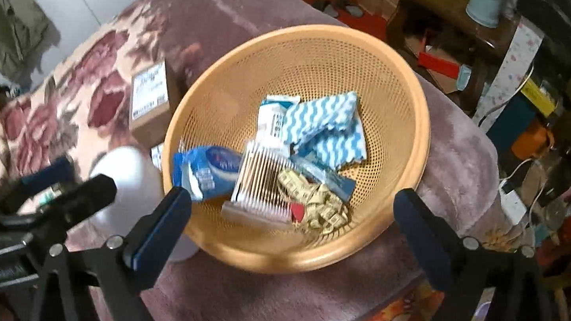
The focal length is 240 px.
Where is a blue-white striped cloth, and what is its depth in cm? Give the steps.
Position in the image: (326, 125)
Opposite edges: (285, 142), (362, 126)
Size in pixels = sqrt((362 - 285)^2 + (142 - 126)^2) = 79 px
Actual size: about 9.3 cm
Depth = focal length * actual size / size in pixels = 240 * 9.3 / 79 = 28.3 cm
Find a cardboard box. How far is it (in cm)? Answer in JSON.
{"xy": [155, 99], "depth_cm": 36.3}
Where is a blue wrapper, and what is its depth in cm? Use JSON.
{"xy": [208, 172], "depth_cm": 22.3}
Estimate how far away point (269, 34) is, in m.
0.308
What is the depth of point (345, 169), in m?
0.282
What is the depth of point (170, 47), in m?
0.553
